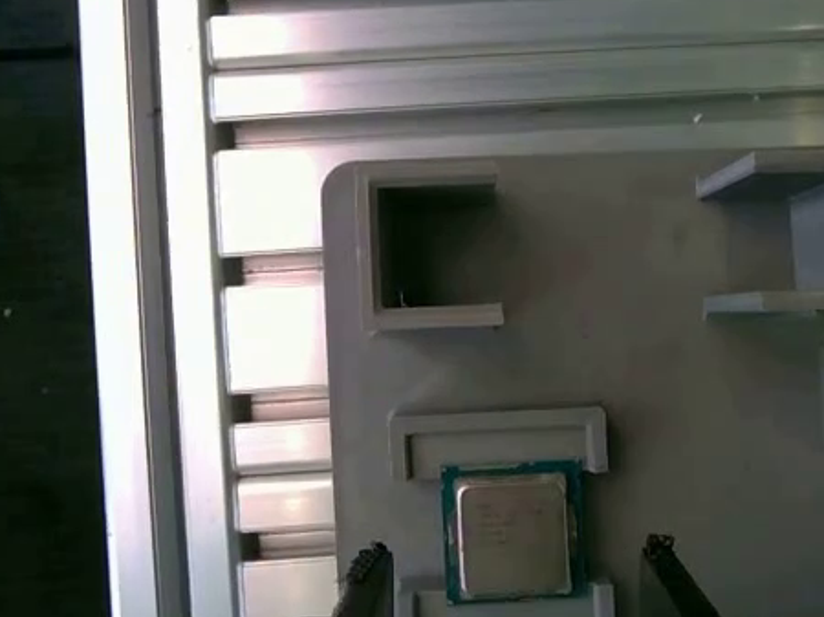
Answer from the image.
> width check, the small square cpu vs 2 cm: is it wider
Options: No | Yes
Yes
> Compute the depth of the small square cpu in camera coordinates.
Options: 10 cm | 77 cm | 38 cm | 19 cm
19 cm
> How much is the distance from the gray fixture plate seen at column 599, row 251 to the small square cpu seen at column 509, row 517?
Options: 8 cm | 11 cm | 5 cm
8 cm
